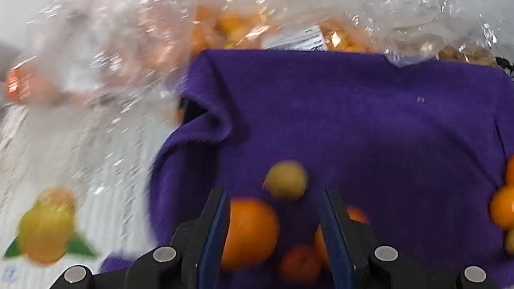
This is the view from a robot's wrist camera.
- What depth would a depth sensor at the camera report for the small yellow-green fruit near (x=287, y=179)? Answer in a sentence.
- The estimated depth of the small yellow-green fruit near (x=287, y=179) from the camera is 18.5 cm.
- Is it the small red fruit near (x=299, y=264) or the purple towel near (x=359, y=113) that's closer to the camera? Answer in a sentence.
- From the camera's viewpoint, the closer of the small red fruit near (x=299, y=264) and the purple towel near (x=359, y=113) is the small red fruit.
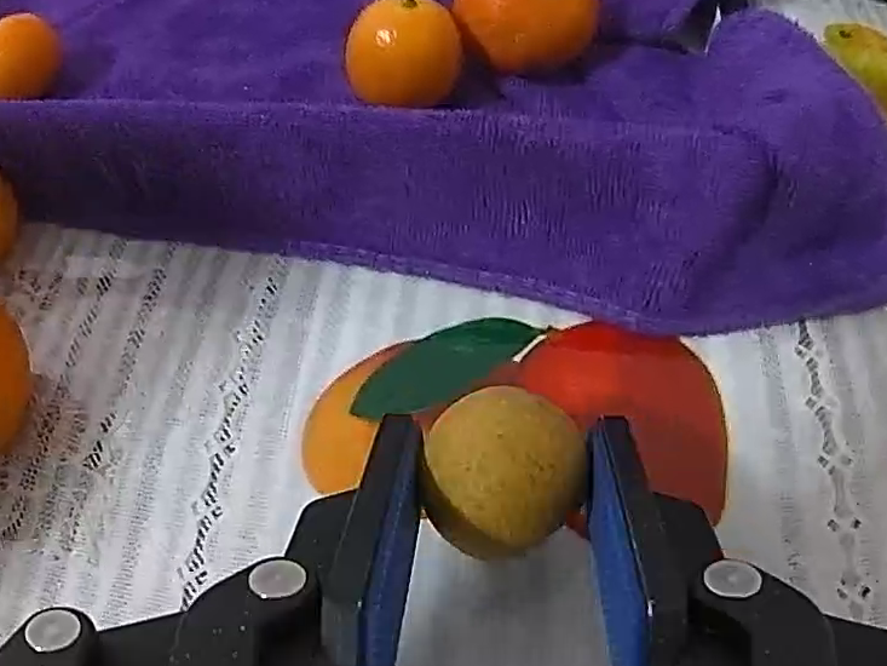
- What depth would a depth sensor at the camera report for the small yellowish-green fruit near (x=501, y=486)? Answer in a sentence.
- The estimated depth of the small yellowish-green fruit near (x=501, y=486) from the camera is 10.0 cm.
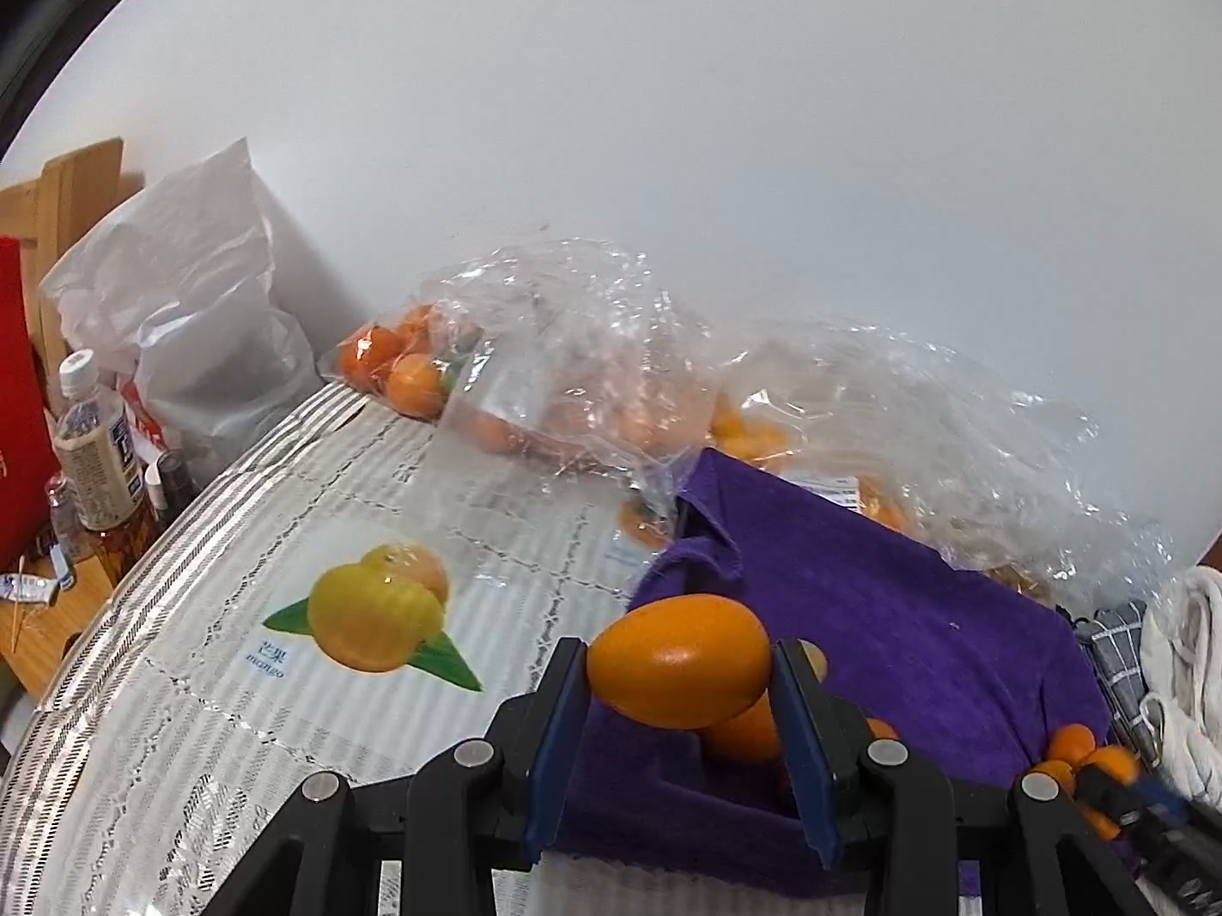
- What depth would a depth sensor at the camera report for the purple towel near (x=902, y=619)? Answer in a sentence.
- The estimated depth of the purple towel near (x=902, y=619) from the camera is 30.6 cm.
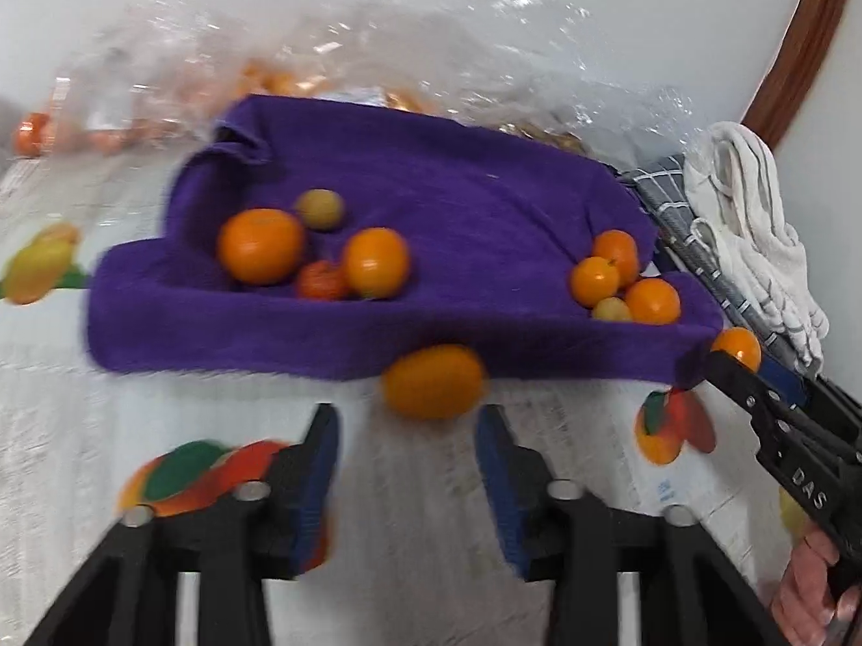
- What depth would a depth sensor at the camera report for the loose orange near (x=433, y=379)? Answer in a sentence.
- The estimated depth of the loose orange near (x=433, y=379) from the camera is 15.3 cm.
